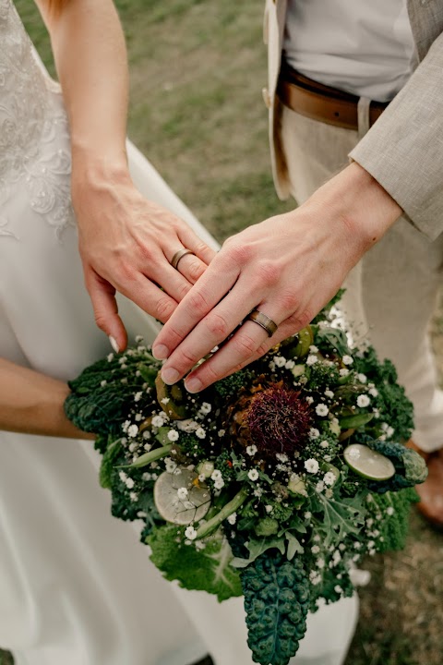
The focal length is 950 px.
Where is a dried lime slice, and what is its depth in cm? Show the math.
Pixel: (181, 496)
Edge pixels: (158, 477), (204, 515)
Size in the image = √((204 − 158)² + (515 − 477)²) = 60 px
Physical size ≈ 5.3 cm
Depth = focal length × physical size / size in the image = 950 × 5.3 / 60 = 83.9 cm
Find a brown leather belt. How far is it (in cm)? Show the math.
Pixel: (322, 101)
Edge pixels: (278, 84), (375, 120)
Size in the image = √((375 − 278)² + (120 − 84)²) = 103 px
Physical size ≈ 11.3 cm
Depth = focal length × physical size / size in the image = 950 × 11.3 / 103 = 104.2 cm
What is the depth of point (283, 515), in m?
0.80
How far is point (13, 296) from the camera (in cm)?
95.3
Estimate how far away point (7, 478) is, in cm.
105.8
